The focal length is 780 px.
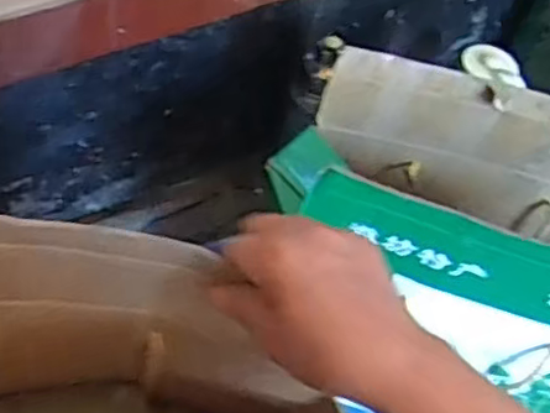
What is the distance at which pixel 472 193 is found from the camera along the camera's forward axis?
2.461ft

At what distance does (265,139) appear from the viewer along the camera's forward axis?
909 millimetres

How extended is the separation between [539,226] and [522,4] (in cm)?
35.4

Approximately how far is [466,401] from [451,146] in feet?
1.291

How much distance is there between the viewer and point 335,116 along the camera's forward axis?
71.1 centimetres

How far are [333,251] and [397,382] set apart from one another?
0.236ft

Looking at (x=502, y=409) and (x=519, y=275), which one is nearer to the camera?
(x=502, y=409)

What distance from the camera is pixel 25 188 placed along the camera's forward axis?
0.801m

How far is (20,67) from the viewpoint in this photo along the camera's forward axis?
88.7 cm

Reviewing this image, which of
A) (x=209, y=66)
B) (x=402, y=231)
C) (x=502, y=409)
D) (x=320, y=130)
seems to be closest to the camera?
(x=502, y=409)

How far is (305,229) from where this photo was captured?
1.333 feet

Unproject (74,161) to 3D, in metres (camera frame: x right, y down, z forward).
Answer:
(-0.216, -0.049, 0.820)

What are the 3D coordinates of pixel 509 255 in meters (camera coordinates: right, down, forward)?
(0.170, 0.034, 0.599)

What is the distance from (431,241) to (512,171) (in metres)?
0.168

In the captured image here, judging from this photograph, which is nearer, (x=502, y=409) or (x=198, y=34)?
(x=502, y=409)

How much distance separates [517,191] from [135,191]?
422 mm

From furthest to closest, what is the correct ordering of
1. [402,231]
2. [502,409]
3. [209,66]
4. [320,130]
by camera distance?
[209,66] > [320,130] > [402,231] > [502,409]

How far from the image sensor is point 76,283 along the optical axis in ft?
1.475

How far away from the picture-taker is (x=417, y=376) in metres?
0.357

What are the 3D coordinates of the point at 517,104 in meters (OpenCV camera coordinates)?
(0.202, -0.087, 0.678)

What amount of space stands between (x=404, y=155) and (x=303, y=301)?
38.1 cm

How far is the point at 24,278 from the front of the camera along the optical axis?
0.441m
